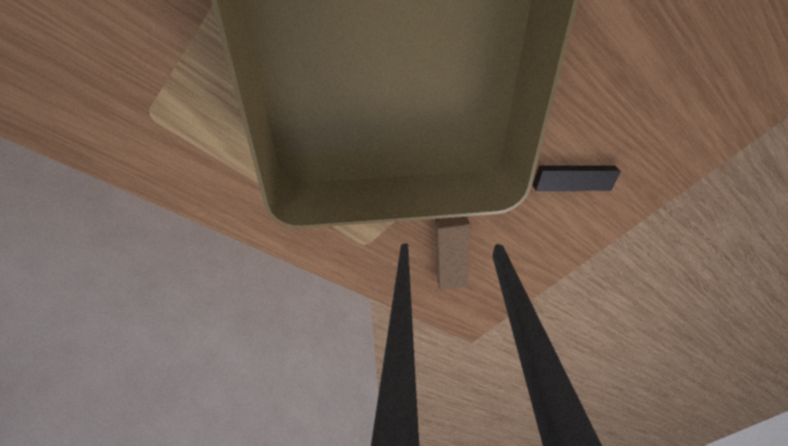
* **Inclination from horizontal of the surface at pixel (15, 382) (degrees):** 90 deg
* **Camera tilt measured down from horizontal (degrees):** 50 deg
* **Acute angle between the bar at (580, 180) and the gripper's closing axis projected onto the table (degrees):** 3 deg
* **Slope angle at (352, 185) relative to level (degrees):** 90 deg
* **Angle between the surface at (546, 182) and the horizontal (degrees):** 0 deg
